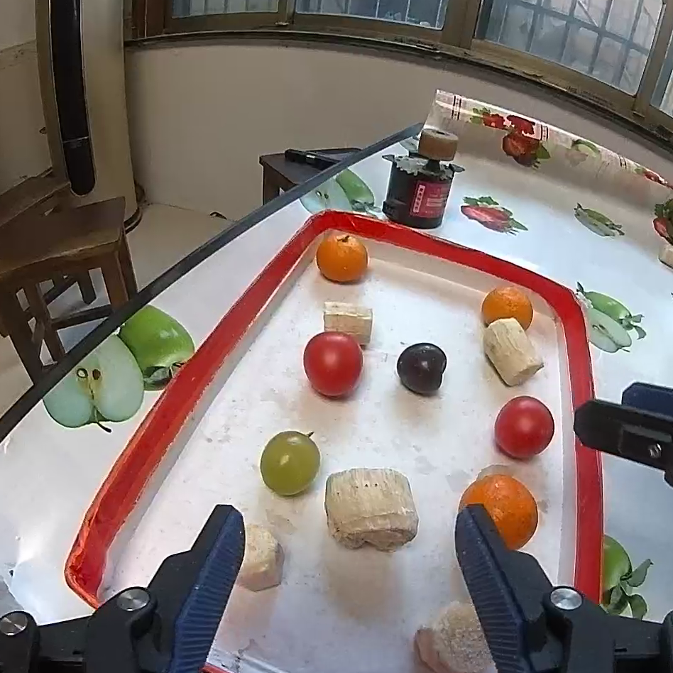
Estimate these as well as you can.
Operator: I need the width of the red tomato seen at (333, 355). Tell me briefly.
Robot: The red tomato seen at (333, 355) is roughly 1.1 inches across.
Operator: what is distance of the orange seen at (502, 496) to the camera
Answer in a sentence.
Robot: The z-distance from the camera to the orange seen at (502, 496) is 6.7 inches.
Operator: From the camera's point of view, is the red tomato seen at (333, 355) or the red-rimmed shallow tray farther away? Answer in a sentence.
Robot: Between the red-rimmed shallow tray and the red tomato seen at (333, 355), the one lying at greater depth is the red tomato.
